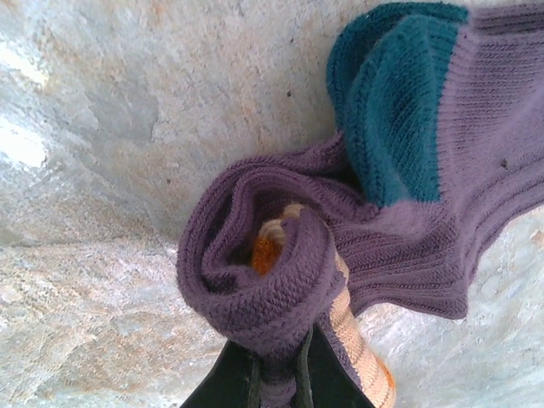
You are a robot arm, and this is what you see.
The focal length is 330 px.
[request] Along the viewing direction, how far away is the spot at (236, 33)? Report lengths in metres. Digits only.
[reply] 0.076
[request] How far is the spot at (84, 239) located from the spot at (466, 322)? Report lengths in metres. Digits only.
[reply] 0.190
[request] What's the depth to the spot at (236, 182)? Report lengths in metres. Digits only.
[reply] 0.087
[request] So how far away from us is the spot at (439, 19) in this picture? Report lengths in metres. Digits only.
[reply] 0.078
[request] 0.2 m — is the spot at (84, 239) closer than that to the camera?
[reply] yes
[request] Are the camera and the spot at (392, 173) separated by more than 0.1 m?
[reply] no
